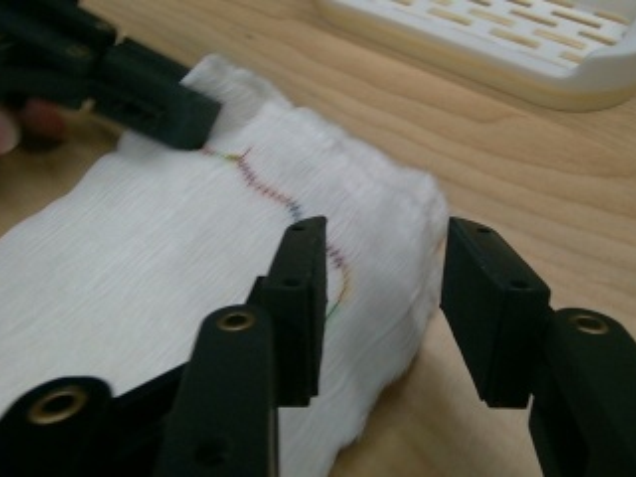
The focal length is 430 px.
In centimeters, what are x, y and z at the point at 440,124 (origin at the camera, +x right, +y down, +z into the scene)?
(5.0, -4.6, 17.2)

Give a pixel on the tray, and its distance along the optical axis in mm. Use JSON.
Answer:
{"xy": [515, 46], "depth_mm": 174}

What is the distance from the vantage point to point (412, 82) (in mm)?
188

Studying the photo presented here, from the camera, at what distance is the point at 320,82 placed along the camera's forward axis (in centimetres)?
19.6

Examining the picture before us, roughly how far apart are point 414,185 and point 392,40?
0.310 feet

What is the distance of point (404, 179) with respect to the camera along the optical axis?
147 mm

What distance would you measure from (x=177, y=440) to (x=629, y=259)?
13.9 centimetres

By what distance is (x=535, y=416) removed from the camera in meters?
0.07

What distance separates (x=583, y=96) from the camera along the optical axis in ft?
0.52

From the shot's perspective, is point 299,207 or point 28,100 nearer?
point 299,207

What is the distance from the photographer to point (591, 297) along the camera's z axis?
12.3 centimetres

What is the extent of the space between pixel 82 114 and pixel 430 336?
0.601 ft

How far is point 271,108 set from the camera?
170mm

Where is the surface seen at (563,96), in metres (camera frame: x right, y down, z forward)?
(0.096, -0.056, 0.161)

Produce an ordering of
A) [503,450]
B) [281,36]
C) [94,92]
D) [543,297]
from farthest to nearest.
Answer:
[281,36] > [94,92] > [503,450] > [543,297]

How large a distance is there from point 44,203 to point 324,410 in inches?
5.50

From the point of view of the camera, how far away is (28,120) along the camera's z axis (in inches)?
7.27
